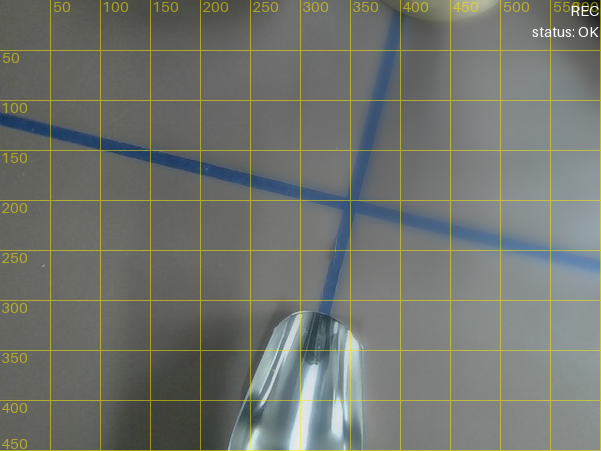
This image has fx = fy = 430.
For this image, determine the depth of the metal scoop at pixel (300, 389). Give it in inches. About 12.8in from the camera.
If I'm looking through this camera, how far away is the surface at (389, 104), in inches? The camera is 13.6in from the surface at (389, 104).
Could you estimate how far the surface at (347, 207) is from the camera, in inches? Its depth is about 13.7in.
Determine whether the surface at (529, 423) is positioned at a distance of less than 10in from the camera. Nope
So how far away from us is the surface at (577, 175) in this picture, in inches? Close to 13.8in.
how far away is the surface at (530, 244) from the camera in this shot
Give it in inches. I'd say 13.8in.
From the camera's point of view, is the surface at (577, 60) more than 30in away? Nope
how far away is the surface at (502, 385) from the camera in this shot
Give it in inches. Estimated at 13.9in.
